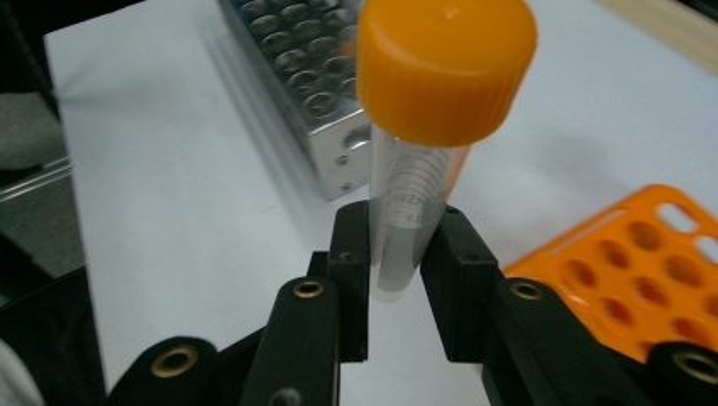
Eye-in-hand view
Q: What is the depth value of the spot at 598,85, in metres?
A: 0.306 m
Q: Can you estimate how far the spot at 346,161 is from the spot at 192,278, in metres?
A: 0.131 m
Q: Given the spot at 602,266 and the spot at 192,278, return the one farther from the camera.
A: the spot at 192,278
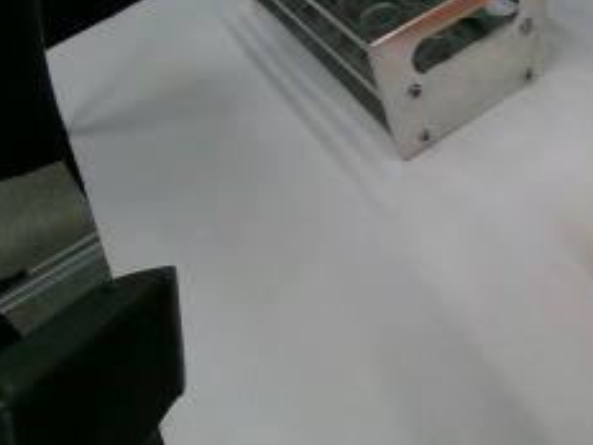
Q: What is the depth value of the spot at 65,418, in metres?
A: 0.069 m
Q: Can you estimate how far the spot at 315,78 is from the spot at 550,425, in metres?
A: 0.267 m
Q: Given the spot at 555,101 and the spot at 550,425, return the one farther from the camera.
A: the spot at 555,101
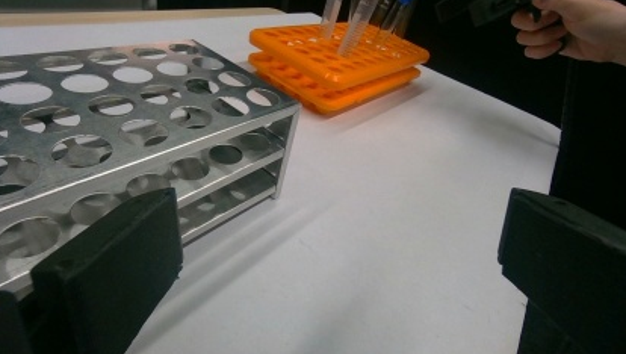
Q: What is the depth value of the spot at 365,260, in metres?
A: 0.208 m
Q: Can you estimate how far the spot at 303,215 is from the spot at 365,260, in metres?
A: 0.051 m
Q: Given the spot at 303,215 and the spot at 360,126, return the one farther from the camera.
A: the spot at 360,126
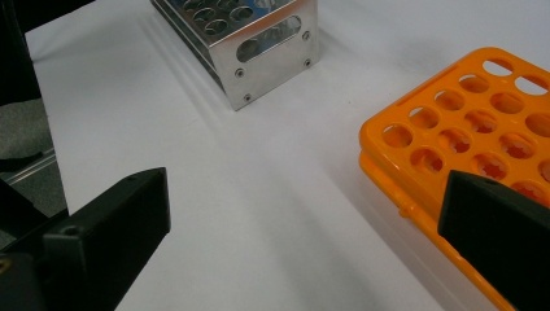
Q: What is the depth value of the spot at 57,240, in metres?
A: 0.055 m
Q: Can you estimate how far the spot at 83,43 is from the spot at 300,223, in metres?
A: 0.385 m
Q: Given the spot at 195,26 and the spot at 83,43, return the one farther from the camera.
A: the spot at 83,43
